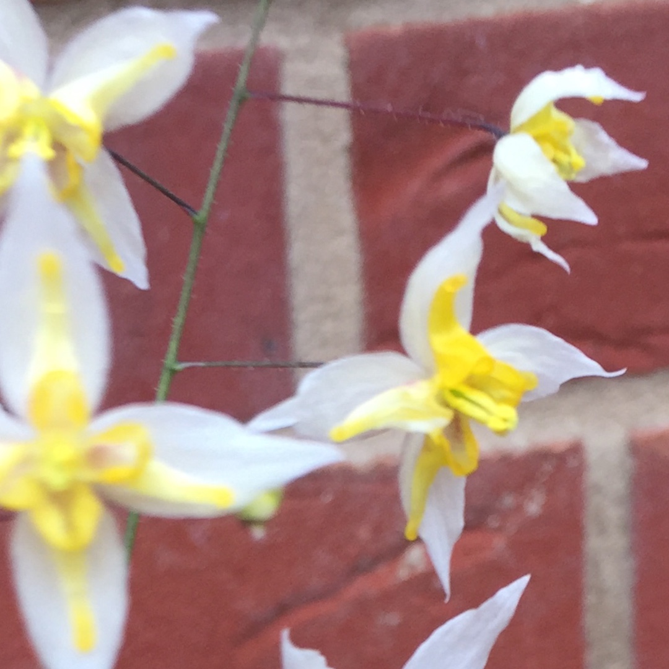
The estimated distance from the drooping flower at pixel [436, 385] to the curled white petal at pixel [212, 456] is 2.6 cm.
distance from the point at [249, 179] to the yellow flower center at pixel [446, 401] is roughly 6.4 cm
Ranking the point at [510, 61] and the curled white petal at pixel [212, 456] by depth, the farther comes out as the point at [510, 61].
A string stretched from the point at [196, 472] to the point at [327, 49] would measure 8.3 cm.
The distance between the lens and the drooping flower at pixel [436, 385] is 12.5 cm.
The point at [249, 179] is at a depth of 17.7 cm.
